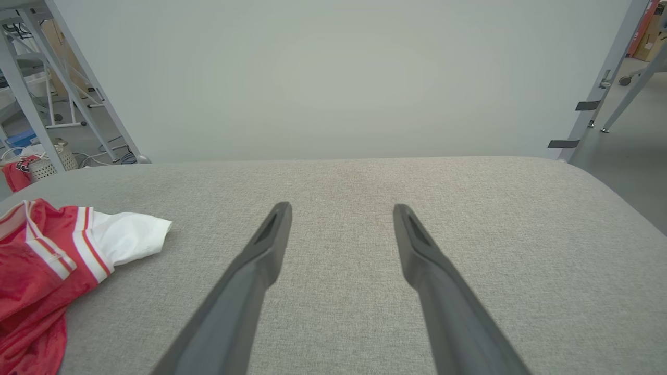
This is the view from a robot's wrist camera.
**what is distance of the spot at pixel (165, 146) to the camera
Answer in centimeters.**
75.8 cm

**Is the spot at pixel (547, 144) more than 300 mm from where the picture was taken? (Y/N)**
Y

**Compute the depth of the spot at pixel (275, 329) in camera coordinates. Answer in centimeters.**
21.9 cm

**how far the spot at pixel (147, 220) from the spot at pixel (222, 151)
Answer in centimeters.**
47.7 cm

